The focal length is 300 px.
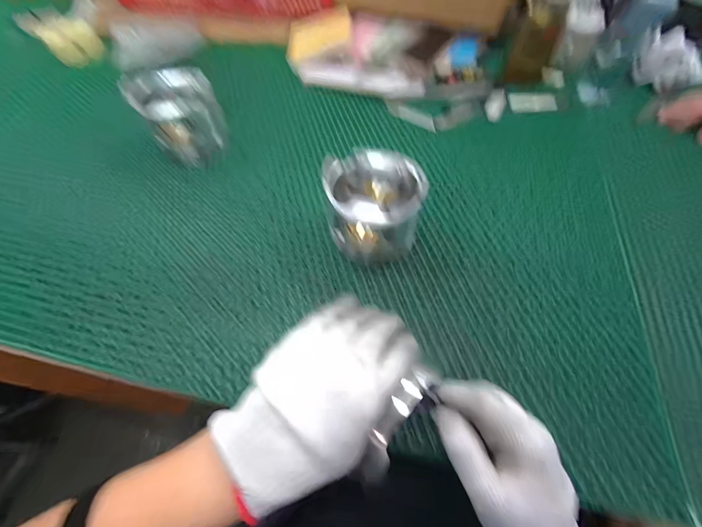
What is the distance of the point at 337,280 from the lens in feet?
1.260

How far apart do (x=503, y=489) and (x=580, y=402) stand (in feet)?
0.606

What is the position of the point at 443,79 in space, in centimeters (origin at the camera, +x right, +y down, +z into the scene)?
(18.0, -36.0, 59.2)

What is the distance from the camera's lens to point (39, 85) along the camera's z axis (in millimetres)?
637

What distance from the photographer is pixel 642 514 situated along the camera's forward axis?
0.260 m

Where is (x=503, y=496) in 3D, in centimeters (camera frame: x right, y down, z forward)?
(9.2, 14.1, 18.4)

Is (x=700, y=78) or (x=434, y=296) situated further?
(x=700, y=78)

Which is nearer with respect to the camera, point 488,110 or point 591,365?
point 591,365

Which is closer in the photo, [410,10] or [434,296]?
[434,296]

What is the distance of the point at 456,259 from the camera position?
396 millimetres

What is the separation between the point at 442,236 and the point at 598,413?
0.250 metres

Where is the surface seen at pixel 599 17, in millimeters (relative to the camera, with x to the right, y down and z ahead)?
(441, -437, 538)

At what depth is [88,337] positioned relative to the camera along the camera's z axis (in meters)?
0.350

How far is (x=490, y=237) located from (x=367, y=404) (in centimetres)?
31.4

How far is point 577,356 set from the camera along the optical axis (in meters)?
0.328

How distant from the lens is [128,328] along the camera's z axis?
14.02 inches

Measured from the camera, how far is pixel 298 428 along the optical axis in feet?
0.581

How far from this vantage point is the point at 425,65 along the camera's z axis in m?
0.582

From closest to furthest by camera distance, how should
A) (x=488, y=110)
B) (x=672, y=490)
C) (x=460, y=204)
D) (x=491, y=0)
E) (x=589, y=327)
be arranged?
(x=672, y=490) → (x=589, y=327) → (x=460, y=204) → (x=488, y=110) → (x=491, y=0)

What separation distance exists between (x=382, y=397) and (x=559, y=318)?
0.906 ft

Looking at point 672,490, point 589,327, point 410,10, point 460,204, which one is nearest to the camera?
point 672,490

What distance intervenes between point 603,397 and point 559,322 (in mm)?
81
